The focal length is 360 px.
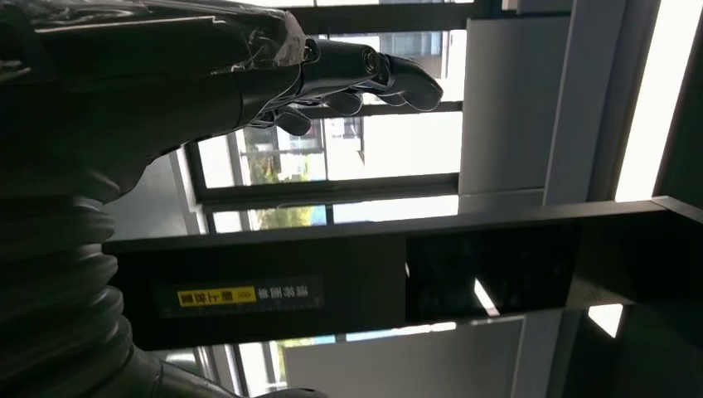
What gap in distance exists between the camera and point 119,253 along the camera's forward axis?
16.60 inches
